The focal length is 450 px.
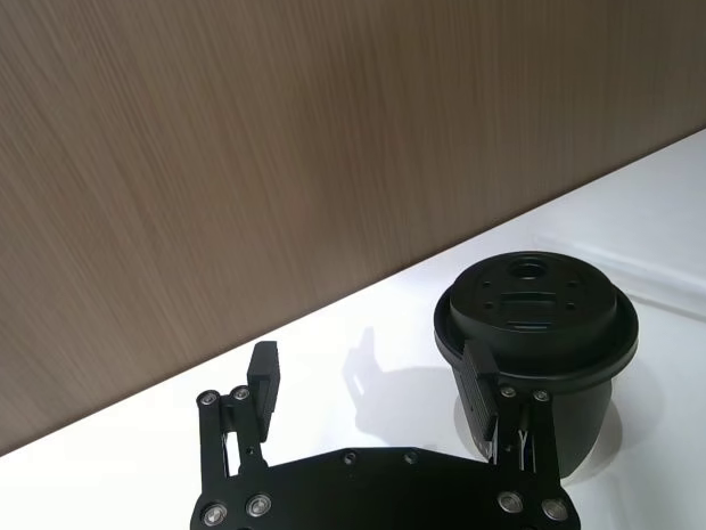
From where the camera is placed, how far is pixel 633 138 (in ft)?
1.73

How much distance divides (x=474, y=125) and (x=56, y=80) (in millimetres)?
329

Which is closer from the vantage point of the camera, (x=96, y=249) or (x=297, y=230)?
(x=96, y=249)

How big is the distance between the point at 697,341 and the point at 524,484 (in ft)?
0.84

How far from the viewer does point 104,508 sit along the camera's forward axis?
28.0cm

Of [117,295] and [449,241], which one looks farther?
[449,241]

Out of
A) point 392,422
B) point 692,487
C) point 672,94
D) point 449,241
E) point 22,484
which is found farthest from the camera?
point 672,94

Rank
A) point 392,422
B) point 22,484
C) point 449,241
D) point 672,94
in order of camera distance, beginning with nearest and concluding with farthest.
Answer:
point 392,422 < point 22,484 < point 449,241 < point 672,94

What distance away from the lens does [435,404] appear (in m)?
0.29

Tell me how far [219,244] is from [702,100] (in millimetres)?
611

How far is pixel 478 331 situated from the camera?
188 mm

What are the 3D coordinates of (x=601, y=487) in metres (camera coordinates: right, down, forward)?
(0.126, 0.113, 0.225)

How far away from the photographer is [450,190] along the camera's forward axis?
0.43 m

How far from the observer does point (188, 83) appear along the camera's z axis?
30.2 cm

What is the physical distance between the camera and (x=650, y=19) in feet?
1.52

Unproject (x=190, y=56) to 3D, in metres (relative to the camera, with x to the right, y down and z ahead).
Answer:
(-0.108, -0.139, 0.296)

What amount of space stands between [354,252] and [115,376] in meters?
0.22

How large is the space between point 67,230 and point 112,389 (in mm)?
136

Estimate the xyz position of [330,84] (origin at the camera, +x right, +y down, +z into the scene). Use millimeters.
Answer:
(-17, -139, 345)

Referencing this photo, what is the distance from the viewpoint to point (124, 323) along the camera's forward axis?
0.34 meters

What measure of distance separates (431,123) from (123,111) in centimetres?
24.5

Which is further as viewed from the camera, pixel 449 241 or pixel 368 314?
pixel 449 241

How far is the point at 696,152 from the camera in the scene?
20.85 inches
